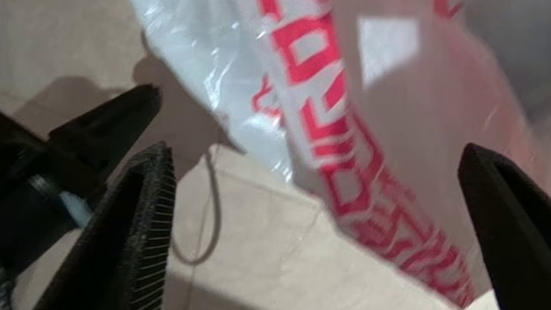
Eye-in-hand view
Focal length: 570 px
(1) Straight-line distance, the point at (95, 2) to the point at (54, 73)? I need it in centimetres. Return JSON.
Solution: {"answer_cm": 10.1}
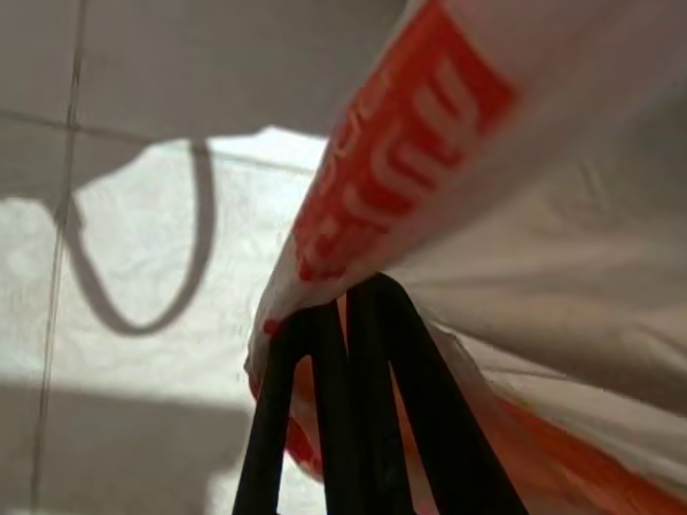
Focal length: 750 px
(2) Straight-line distance, the point at (156, 140) to the point at (187, 104)? I need it in centimetres. Return JSON.
Solution: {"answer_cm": 2.0}
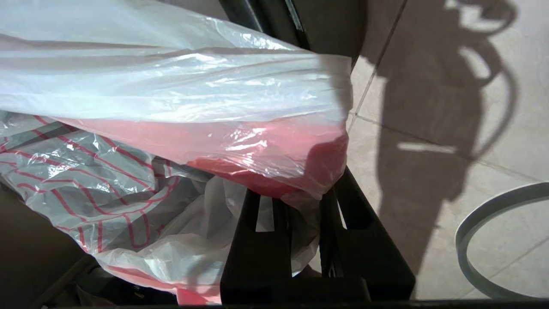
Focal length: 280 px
(3) Straight-line distance, the point at (393, 144) to the point at (386, 101)? I need it in centimetres. Return JSON.
Solution: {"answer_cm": 6.5}
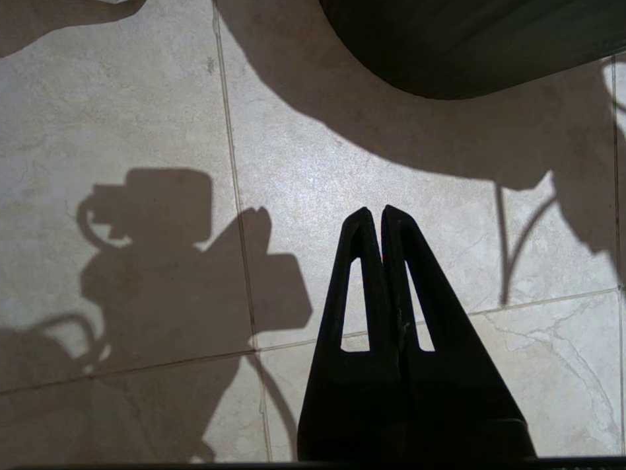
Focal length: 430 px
(4) Straight-line distance, the point at (67, 283) to the point at (593, 149)? I need it in centimetres. Return JSON.
Solution: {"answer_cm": 40.2}
